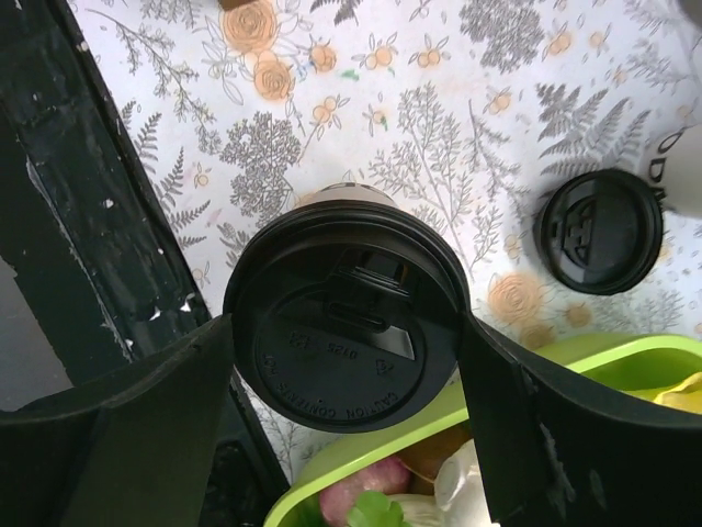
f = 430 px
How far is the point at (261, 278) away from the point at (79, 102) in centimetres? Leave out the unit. 27.9
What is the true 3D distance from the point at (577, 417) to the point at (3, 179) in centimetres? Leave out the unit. 40.1
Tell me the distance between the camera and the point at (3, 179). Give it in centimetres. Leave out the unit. 32.0
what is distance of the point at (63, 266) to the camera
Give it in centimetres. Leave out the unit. 33.5
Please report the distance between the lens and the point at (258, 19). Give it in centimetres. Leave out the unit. 30.5
